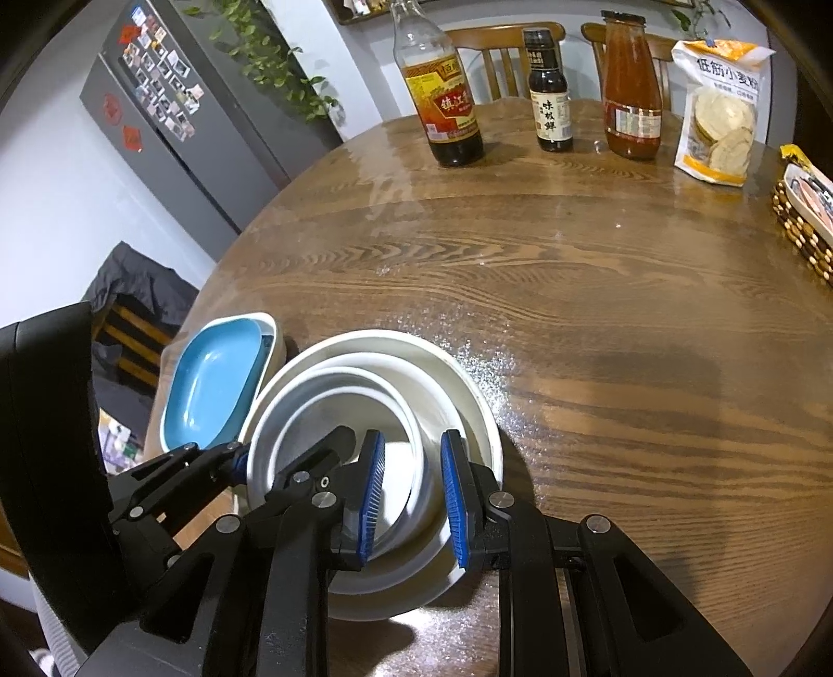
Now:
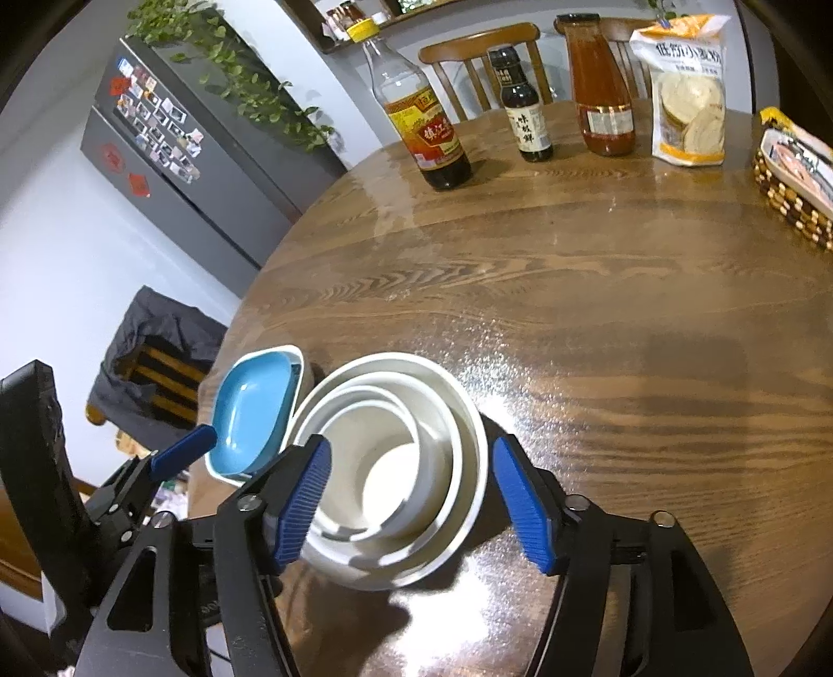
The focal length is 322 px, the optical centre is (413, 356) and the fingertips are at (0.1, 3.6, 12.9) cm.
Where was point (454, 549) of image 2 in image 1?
[460, 573]
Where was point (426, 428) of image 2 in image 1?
[422, 425]
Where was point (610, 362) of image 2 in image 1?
[630, 369]
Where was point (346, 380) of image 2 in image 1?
[327, 358]
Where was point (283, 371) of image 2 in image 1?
[253, 342]
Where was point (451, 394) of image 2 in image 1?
[455, 387]
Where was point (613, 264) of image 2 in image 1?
[633, 265]
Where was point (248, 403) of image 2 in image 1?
[211, 374]
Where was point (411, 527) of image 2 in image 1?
[409, 538]
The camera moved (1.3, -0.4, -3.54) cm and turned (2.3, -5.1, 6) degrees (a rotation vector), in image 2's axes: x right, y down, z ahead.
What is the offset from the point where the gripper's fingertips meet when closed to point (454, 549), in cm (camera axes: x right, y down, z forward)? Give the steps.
Same point in image 1: (460, 573)
Lens distortion: too large to triangulate
Estimated depth ≈ 12.7 cm
Right of the camera ≈ 1.8 cm
Down from the camera ≈ 8.8 cm
From the fingertips = (right, down, depth) - fingertips = (1.8, 8.8, 12.7) - (0.1, 3.6, 12.9) = (1.7, 5.2, -0.2) cm
Between the fingers? no
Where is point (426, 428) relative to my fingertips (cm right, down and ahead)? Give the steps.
Same point in image 1: (422, 425)
Lens distortion: small
Without the rotation = (422, 425) rotated by (-2.3, 5.1, -6) degrees = (459, 436)
Shift in x = 459 - 426 = 33 px
Pixels from centre = 459 - 413 = 46 px
Depth = (focal length × move right - pixels from centre × move ahead) / shift = (322 × 1.3 - 46 × (-3.54)) / 33 = (418.6 - (-162.84)) / 33 = 581.44 / 33 = 17.6 cm
Right of the camera = (x - centre x) × depth / focal length = (426 - 413) × 17.6 / 322 = 0.7 cm
Down from the camera = (y - centre y) × depth / focal length = (428 - 356) × 17.6 / 322 = 3.9 cm
From the fingertips = (right, down, depth) - fingertips = (0.7, 3.9, 17.6) - (0.1, 3.6, 12.9) = (0.6, 0.3, 4.7) cm
Between the fingers? no
